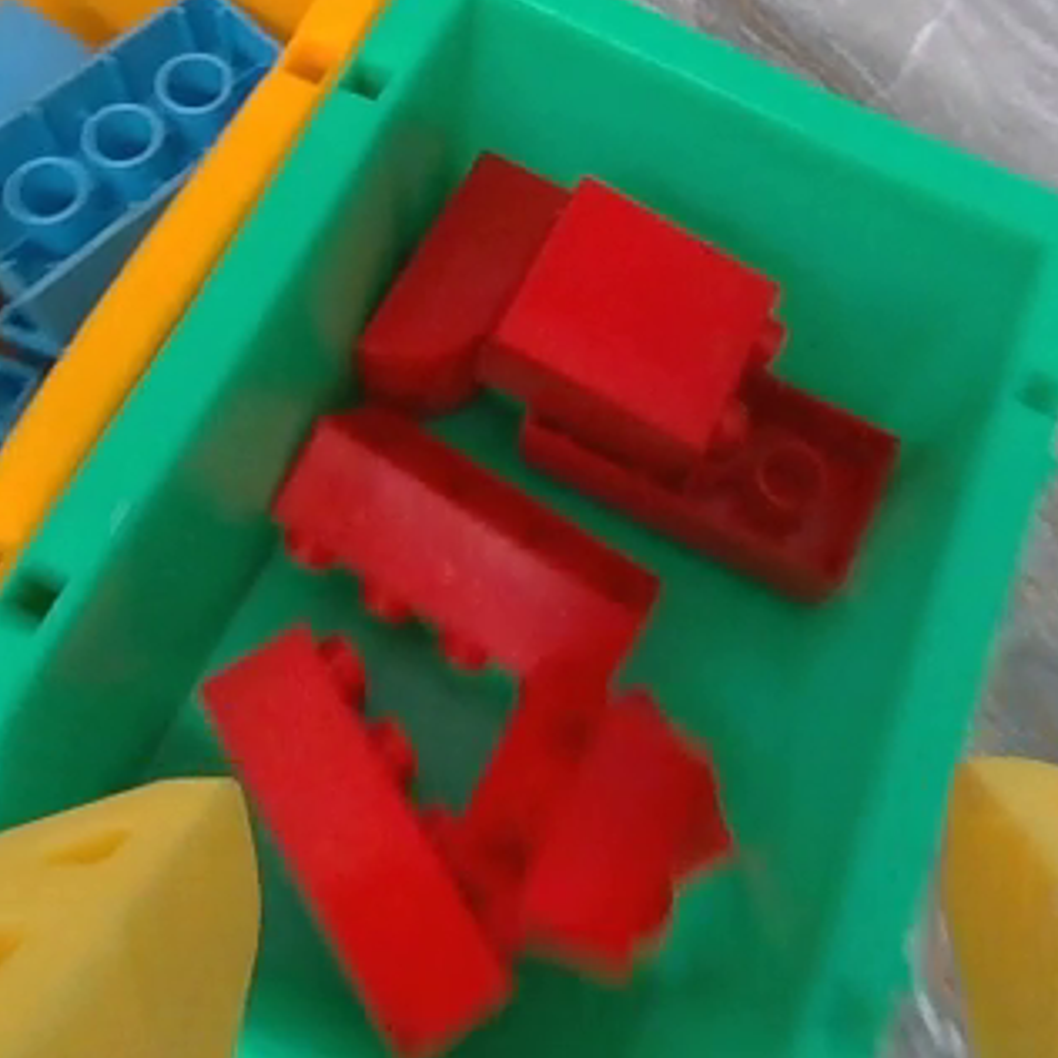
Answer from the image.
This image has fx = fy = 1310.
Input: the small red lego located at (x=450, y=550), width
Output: ~1.1in
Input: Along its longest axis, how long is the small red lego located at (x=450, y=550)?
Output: ~2.5in
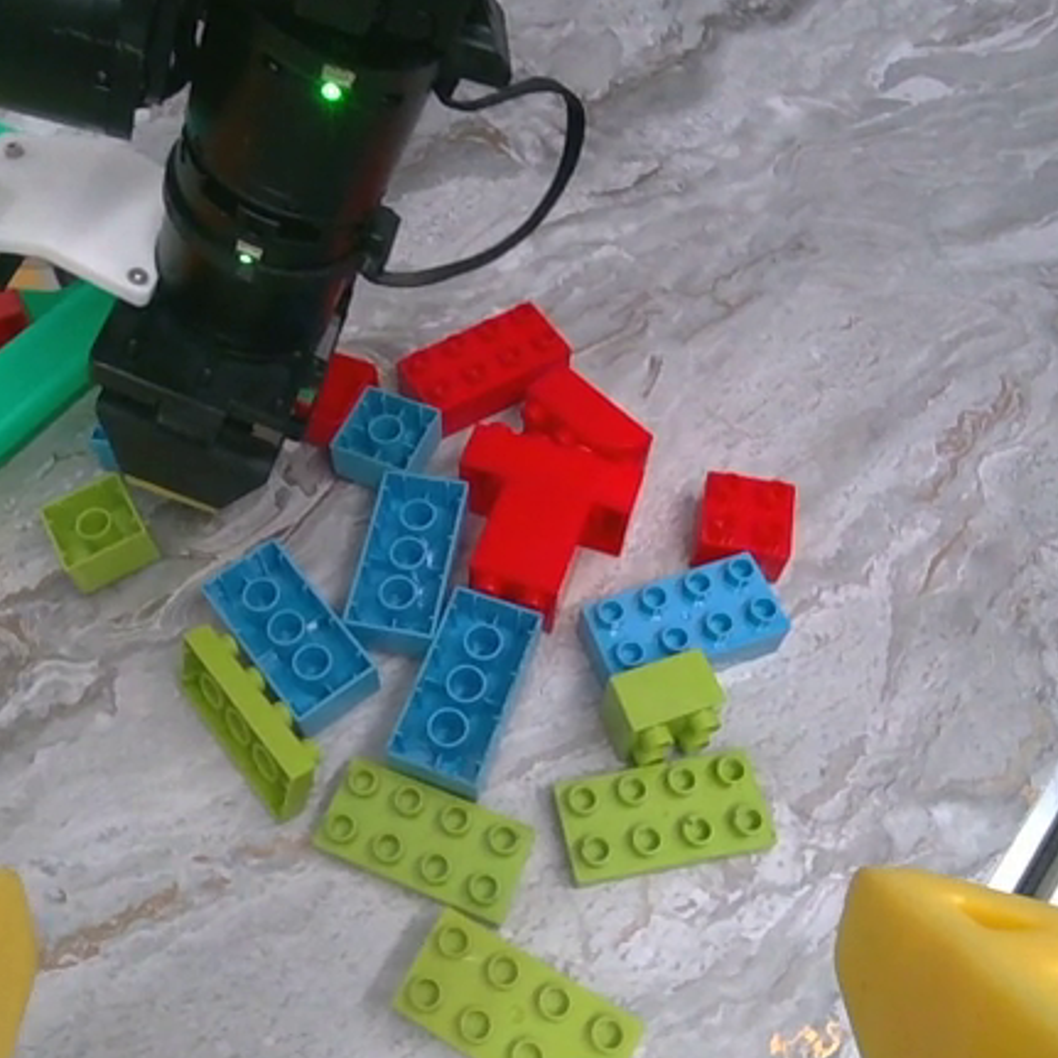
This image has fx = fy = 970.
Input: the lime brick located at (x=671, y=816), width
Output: ~1.2in
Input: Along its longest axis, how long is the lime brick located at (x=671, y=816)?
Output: ~2.5in
